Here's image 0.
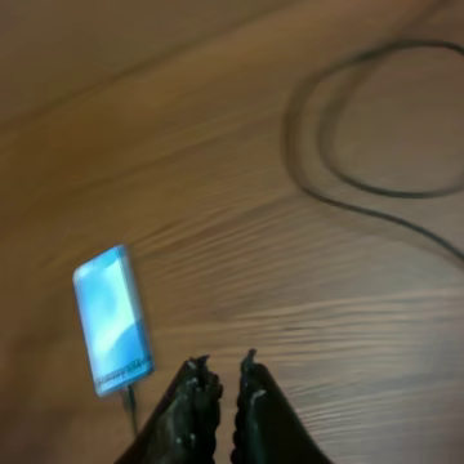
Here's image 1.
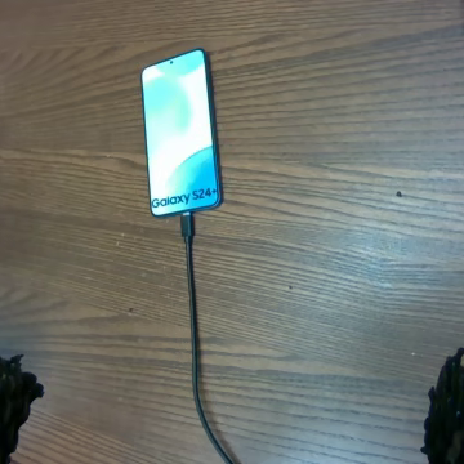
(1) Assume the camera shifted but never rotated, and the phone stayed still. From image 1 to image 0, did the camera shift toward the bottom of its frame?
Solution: no
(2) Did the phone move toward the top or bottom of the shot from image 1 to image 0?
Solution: bottom
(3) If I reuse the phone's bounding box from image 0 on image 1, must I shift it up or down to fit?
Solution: up
